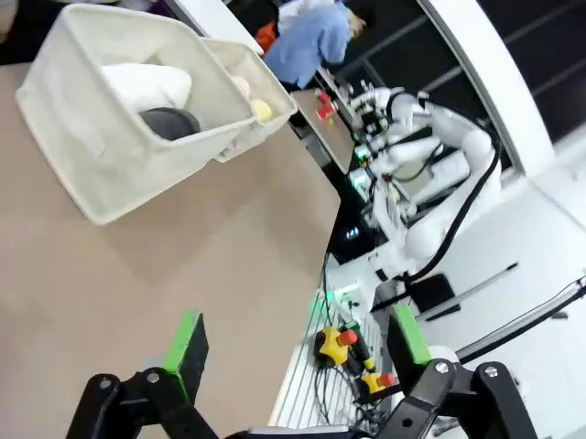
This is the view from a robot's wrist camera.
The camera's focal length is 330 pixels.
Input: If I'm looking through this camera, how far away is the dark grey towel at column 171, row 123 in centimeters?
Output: approx. 41.4 cm
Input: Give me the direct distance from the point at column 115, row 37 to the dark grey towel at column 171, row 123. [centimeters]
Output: approx. 15.2 cm
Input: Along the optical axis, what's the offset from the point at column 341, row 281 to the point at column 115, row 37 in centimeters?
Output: approx. -70.6 cm
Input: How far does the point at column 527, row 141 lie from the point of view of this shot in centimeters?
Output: approx. 349.1 cm
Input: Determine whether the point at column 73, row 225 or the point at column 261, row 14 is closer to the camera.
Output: the point at column 73, row 225
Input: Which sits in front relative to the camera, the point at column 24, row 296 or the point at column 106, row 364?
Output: the point at column 24, row 296
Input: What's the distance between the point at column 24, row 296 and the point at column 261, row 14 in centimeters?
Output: approx. 487.3 cm
